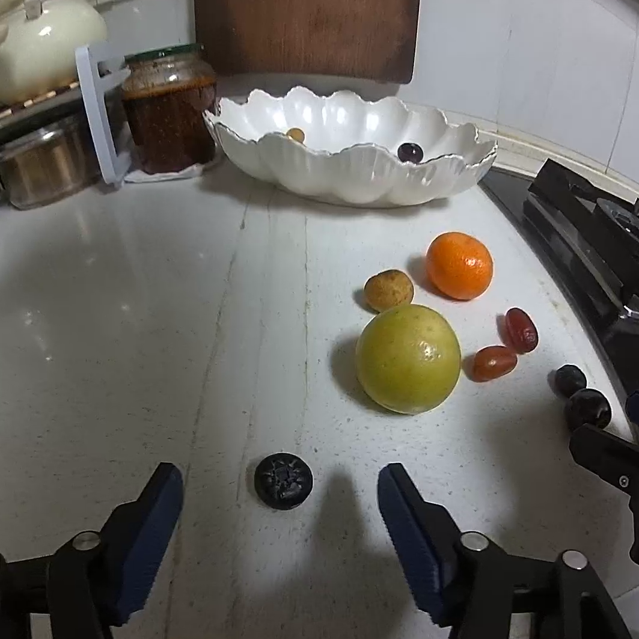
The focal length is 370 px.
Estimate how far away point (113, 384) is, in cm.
18.1
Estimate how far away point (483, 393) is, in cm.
17.3
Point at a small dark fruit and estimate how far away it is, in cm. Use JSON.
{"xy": [589, 406], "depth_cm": 14.0}
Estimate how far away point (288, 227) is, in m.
0.269
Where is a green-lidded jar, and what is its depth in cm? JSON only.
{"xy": [171, 85], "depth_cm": 26.7}
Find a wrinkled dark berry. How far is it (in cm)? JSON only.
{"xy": [282, 479], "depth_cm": 13.6}
